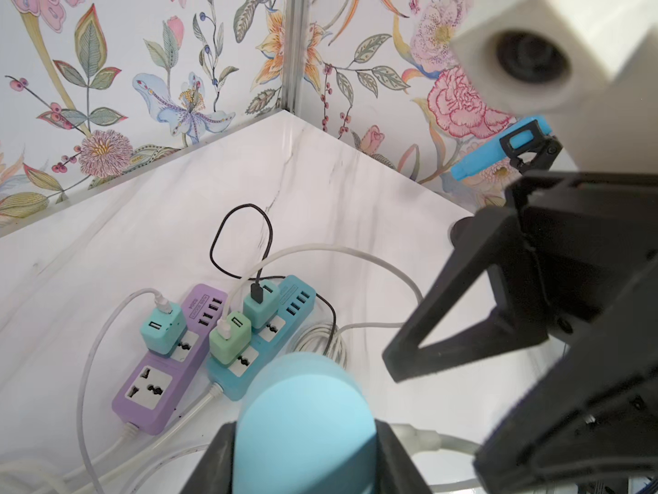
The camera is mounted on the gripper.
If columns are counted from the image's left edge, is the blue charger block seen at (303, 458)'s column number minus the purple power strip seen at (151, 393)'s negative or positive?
positive
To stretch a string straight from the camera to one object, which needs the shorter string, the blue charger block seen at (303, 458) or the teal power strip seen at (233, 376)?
the blue charger block
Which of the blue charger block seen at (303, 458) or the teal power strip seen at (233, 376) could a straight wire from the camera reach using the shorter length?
the blue charger block
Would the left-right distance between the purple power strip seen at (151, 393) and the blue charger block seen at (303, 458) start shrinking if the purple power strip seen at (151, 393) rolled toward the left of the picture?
no
